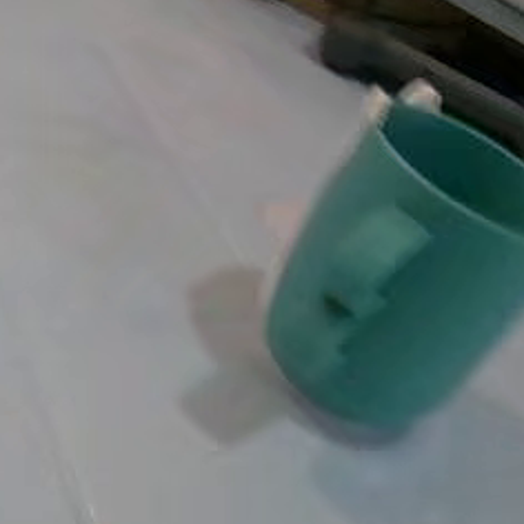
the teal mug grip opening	71 mm
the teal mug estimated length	116 mm
